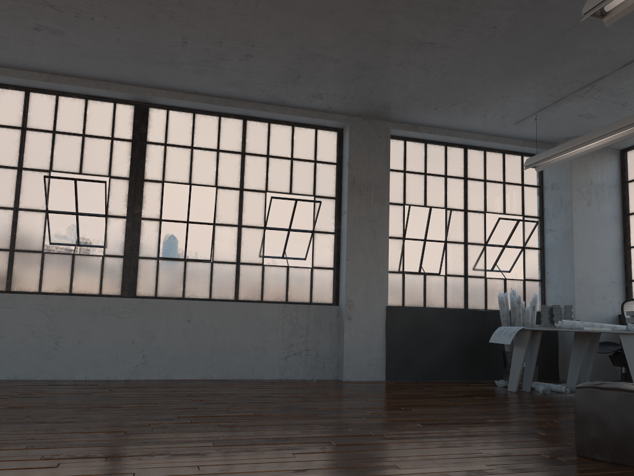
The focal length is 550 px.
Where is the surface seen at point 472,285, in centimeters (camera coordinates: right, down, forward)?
(210, 43, 742)

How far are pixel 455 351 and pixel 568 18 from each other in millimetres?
3984

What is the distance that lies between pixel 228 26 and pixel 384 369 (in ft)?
13.7

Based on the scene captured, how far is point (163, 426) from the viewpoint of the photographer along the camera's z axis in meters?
3.56

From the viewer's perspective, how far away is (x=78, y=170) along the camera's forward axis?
6163 millimetres

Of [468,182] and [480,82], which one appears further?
[468,182]

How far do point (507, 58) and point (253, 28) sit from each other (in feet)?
7.99

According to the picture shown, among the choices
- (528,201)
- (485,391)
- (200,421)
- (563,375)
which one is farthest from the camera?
(528,201)

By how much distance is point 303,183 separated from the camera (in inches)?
271

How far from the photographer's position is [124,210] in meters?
6.26

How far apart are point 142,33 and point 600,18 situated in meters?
3.78

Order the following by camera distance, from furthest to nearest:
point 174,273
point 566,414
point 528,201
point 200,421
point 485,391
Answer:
point 528,201, point 174,273, point 485,391, point 566,414, point 200,421

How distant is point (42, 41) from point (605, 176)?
7.00m

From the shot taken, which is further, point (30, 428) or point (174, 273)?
point (174, 273)

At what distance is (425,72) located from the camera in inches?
222

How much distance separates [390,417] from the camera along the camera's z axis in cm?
412

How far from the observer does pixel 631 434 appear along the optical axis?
287cm

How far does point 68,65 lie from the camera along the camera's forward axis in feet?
18.8

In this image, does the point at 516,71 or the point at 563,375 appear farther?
the point at 563,375

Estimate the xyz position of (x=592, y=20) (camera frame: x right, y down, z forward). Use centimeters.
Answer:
(230, -194, 459)

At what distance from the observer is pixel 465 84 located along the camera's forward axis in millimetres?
5889

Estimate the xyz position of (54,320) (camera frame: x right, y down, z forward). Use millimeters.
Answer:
(-2806, 712, 5859)

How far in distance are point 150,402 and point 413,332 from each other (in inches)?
136
